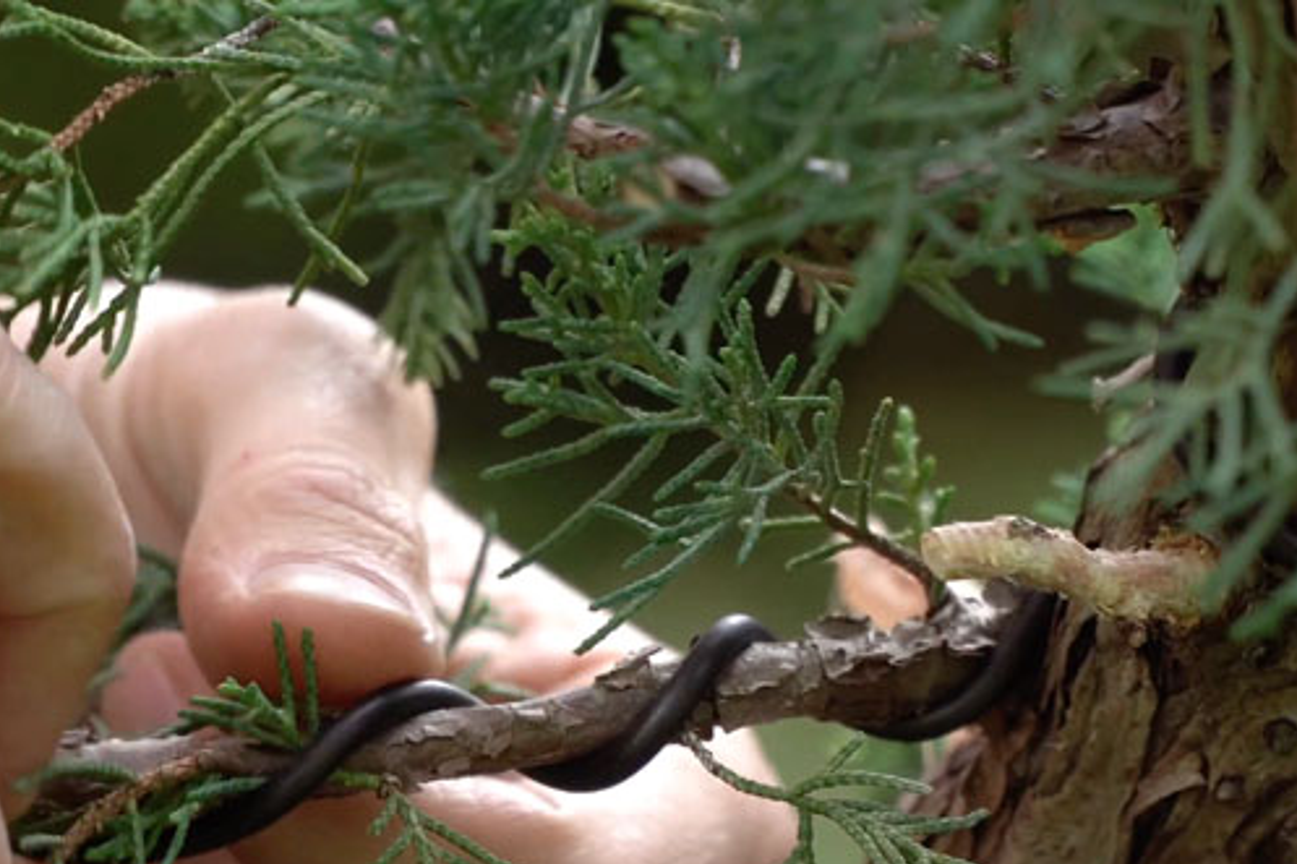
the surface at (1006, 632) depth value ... 34.4 cm
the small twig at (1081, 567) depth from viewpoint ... 31.3 cm
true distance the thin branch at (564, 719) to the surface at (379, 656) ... 1.9 cm
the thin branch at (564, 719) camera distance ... 32.9 cm
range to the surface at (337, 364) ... 38.3 cm
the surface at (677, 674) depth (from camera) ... 32.9 cm
